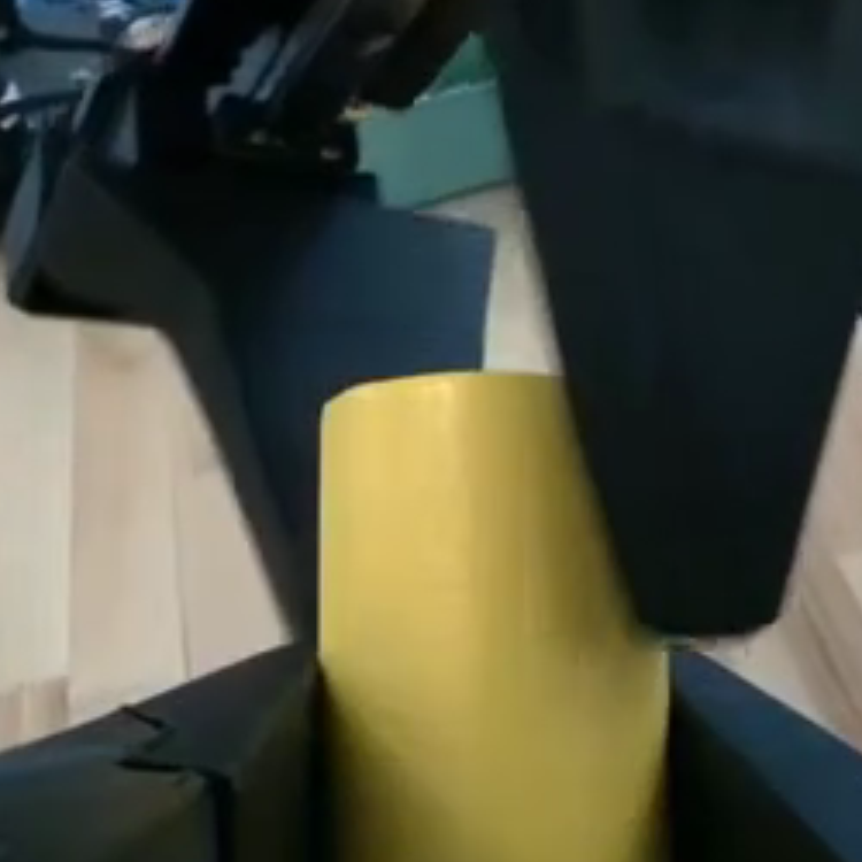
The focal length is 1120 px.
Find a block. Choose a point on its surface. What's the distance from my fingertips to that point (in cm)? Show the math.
Where the fingertips would meet: at (473, 706), depth ~ 11.0 cm
Block: at (487, 739), depth ~ 8.6 cm
Forward = object depth - fingertip depth = 8.6 - 11.0 = -2.4 cm
Right of the fingertips ~ -0.1 cm
Down from the fingertips ~ -0.2 cm
Straight-line distance = sqrt(forward**2 + right**2 + down**2) = sqrt((-2.4)**2 + (-0.1)**2 + (-0.2)**2) = 2.4 cm
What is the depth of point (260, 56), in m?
0.14
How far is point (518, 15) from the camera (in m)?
0.08
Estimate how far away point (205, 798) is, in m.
0.07
